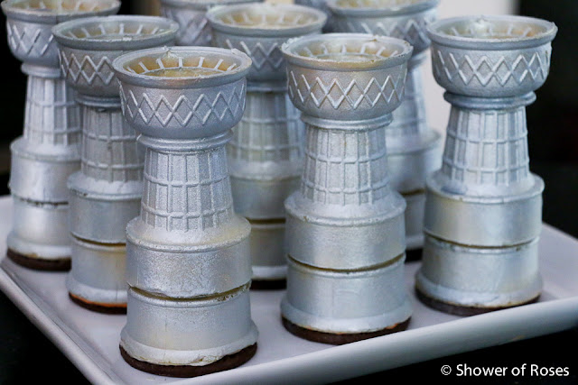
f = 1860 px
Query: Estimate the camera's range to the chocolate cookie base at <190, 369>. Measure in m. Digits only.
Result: 0.734
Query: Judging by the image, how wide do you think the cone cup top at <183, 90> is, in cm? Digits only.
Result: 4.7
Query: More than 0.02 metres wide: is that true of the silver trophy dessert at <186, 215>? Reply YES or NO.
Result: YES
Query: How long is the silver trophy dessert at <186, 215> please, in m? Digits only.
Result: 0.128
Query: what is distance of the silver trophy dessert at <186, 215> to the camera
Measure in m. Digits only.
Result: 0.722
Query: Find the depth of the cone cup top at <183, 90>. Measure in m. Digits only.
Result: 0.700
